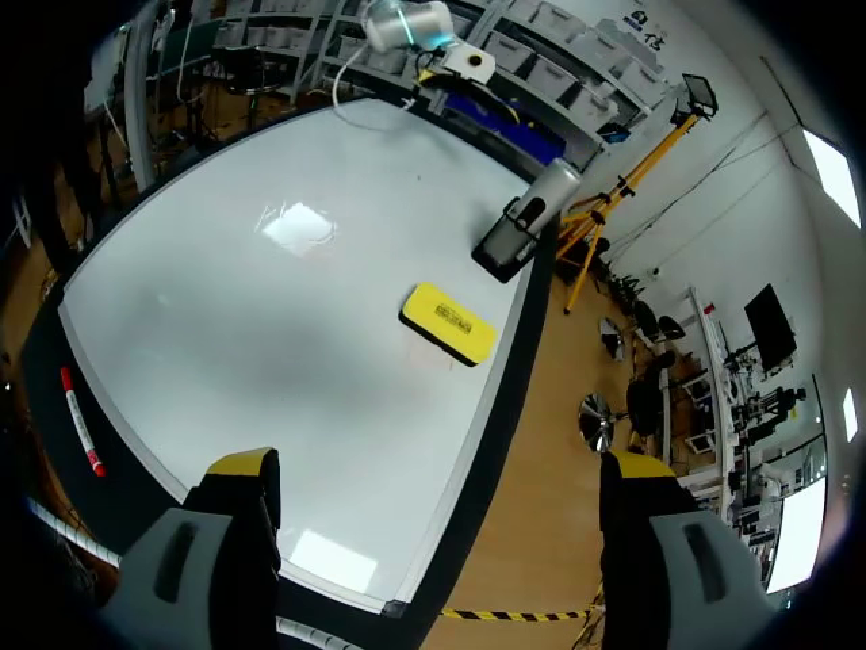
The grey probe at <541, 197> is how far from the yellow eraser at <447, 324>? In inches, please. About 8.0 inches apart.
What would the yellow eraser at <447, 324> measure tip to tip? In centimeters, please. Maybe 11.5 centimeters.
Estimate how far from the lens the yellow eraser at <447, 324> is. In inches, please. Depth: 12.5 inches.
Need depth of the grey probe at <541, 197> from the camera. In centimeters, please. About 31.9 centimeters.
